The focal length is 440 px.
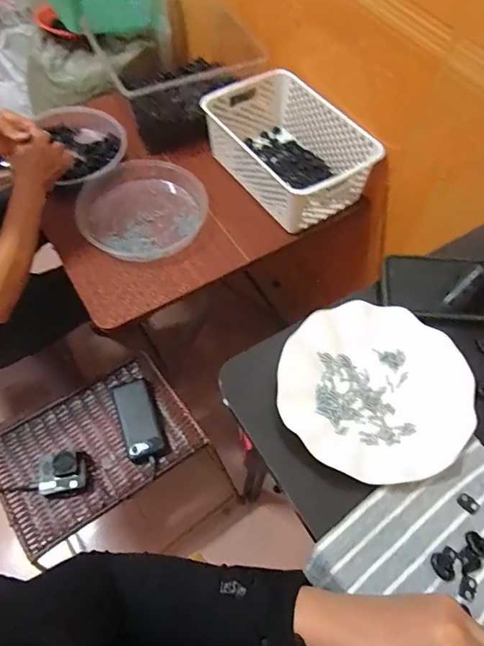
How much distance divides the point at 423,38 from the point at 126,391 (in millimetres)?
762

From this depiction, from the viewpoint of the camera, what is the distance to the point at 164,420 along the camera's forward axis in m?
0.858

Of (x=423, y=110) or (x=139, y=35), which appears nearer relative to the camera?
(x=423, y=110)

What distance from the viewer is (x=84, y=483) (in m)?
0.784

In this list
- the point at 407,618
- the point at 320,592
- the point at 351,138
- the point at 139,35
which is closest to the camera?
the point at 407,618

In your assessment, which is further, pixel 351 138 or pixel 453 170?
pixel 351 138

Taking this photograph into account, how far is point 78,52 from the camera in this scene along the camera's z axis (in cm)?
118.0

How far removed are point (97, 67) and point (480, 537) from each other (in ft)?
4.259

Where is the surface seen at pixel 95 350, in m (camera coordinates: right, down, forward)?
(-0.445, 0.087, 1.341)

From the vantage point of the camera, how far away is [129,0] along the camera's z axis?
121.0 cm

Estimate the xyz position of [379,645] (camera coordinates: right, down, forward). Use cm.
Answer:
(9.3, 22.0, 28.6)

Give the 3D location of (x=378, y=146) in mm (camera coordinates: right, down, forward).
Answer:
(241, -308, 807)

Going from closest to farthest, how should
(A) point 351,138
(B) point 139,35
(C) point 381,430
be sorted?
(C) point 381,430
(A) point 351,138
(B) point 139,35

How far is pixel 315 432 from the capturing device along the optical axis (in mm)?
404

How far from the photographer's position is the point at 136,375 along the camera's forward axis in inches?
35.96

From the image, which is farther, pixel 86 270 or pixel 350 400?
pixel 86 270

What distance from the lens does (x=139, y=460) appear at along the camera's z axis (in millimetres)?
809

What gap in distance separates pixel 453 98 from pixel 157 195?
20.79 inches

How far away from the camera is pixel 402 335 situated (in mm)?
466

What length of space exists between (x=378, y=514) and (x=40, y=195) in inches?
27.91

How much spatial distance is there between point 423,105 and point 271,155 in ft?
1.064

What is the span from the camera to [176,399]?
2.883 ft

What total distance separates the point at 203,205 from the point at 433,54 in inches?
16.86
